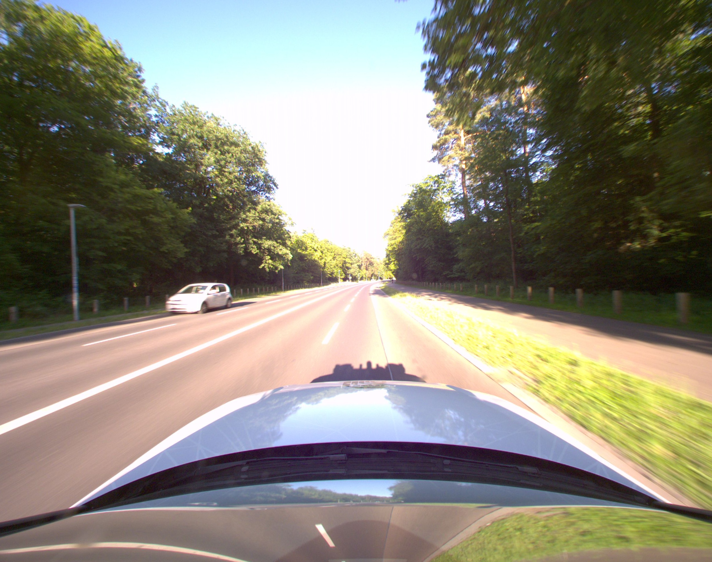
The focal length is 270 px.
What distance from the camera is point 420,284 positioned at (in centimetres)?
4103

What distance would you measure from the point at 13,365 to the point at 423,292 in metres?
24.6

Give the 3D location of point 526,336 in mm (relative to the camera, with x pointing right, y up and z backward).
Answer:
(3959, -1352, -6349)

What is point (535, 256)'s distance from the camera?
1416cm

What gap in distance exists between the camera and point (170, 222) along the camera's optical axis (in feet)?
61.6

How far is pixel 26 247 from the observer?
42.7 feet

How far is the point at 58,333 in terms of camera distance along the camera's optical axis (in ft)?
27.0

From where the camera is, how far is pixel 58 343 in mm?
6782

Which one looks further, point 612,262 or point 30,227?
point 30,227

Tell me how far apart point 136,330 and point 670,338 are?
14.2m

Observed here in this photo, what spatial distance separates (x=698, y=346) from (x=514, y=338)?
10.5 ft

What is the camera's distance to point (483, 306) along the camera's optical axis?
12841 mm

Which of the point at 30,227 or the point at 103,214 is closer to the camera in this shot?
the point at 30,227

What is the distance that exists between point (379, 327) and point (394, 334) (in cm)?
117

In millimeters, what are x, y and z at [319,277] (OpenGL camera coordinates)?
(-12167, 537, -78604)

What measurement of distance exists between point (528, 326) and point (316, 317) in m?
7.27

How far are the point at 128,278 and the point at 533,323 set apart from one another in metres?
22.2

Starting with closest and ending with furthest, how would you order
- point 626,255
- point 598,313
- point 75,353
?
point 75,353, point 598,313, point 626,255

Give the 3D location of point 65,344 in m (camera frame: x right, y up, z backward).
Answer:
(-7.43, -1.62, -6.69)

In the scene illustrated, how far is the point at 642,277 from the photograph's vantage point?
13154 millimetres

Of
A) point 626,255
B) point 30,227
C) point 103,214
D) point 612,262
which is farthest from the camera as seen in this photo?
point 103,214

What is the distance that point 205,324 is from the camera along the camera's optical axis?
945 cm

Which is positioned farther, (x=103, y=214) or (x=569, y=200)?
(x=103, y=214)
